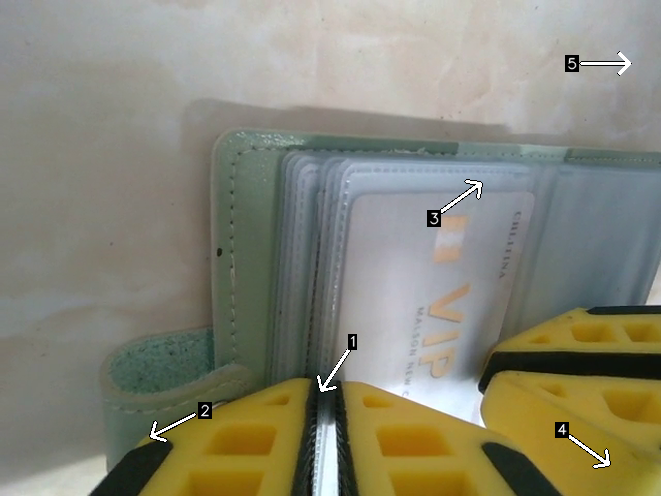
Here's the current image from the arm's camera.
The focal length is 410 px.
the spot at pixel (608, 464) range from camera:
7.7 cm
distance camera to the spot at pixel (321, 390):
8.8 cm
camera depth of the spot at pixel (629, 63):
12.4 cm
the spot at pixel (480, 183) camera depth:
9.0 cm
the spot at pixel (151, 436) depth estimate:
6.6 cm
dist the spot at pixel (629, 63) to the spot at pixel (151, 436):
16.1 cm
